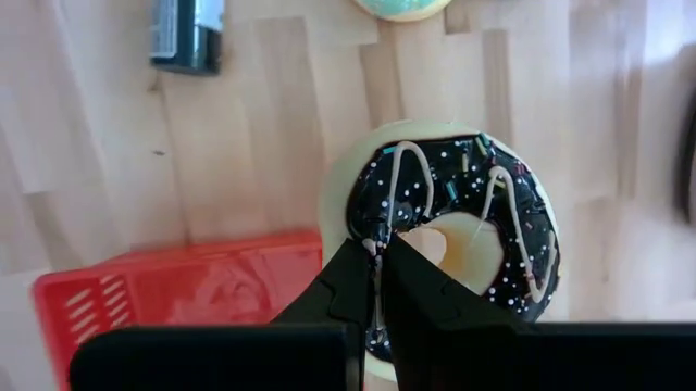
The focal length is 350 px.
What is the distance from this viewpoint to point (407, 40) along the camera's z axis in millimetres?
221

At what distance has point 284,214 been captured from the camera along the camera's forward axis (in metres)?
0.231

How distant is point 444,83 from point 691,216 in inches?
8.88

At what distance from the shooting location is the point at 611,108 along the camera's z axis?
25.1 cm

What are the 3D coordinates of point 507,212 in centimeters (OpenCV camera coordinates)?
(4.7, 0.6, 10.4)

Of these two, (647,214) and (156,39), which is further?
(647,214)

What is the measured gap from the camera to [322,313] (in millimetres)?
61

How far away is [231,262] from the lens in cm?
22.9

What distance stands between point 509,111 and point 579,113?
5.4cm

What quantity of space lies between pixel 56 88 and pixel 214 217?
0.113m

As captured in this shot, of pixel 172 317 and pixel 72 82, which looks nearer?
pixel 72 82

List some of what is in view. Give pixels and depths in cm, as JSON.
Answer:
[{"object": "red basket", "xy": [174, 288], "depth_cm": 22.7}]

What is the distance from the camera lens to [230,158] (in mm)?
219

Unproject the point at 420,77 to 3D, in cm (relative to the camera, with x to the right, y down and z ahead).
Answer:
(4.7, -7.4, 22.7)

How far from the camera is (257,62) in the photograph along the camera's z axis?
0.691ft

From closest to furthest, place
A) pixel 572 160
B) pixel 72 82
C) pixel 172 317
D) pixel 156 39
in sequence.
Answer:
pixel 156 39, pixel 72 82, pixel 172 317, pixel 572 160

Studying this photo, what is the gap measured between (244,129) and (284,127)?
2.5 cm

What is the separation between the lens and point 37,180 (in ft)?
0.673
